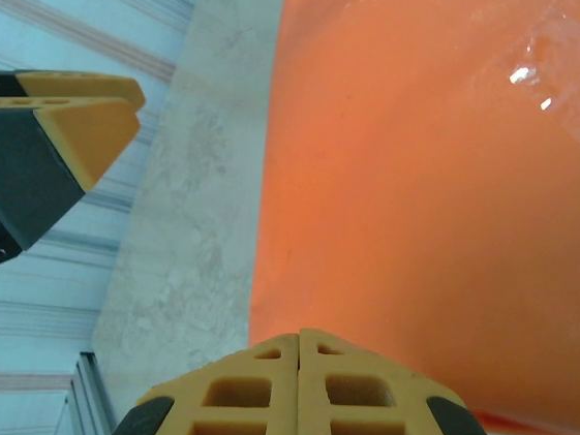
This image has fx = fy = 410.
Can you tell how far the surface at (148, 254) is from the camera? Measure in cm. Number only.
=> 51.5
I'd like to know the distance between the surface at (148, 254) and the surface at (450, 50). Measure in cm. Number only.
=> 46.2
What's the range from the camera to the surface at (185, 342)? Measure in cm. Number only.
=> 37.7
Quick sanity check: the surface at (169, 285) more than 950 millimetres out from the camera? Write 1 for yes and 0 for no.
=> 0
